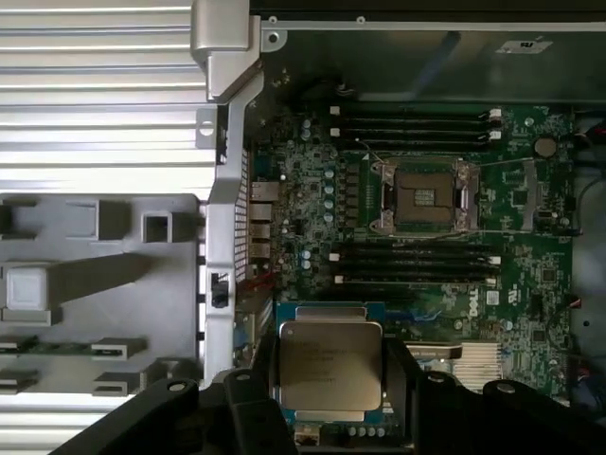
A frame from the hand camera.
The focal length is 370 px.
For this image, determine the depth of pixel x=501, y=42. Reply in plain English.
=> 244mm from the camera.
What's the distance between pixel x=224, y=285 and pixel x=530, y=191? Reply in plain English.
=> Roughly 310mm.
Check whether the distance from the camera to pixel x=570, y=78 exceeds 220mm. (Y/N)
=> Y
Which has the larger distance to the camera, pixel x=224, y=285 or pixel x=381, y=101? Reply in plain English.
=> The more distant is pixel x=381, y=101.
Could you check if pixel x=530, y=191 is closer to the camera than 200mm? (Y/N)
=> N
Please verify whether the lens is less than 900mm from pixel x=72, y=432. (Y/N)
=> Y
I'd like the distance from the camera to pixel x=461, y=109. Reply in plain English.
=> Close to 358mm.
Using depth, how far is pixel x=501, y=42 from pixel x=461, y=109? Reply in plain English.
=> Roughly 117mm.
